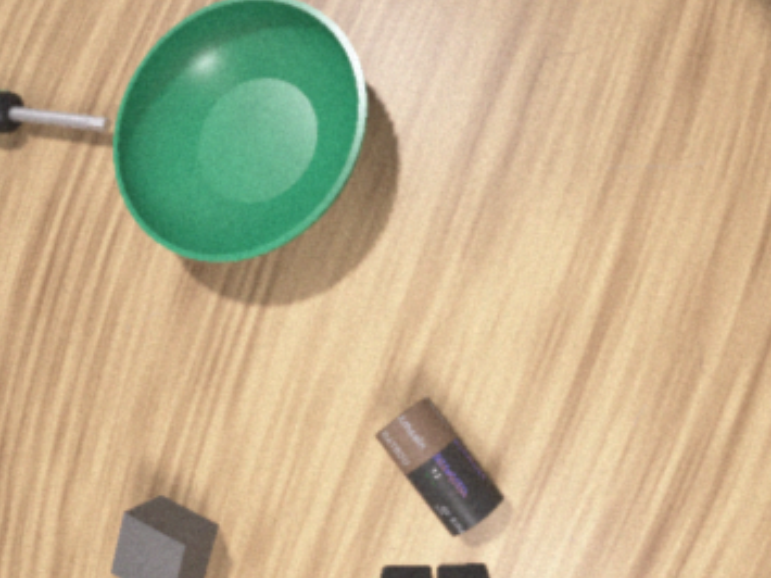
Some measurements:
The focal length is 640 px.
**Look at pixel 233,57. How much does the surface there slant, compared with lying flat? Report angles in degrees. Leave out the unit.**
34

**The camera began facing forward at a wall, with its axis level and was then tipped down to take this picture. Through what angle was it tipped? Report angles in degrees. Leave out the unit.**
77

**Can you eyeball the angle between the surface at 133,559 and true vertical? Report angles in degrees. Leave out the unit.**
90

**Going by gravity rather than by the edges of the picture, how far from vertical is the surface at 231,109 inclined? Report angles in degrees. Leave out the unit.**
90

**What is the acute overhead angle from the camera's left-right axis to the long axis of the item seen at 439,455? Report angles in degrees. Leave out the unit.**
53

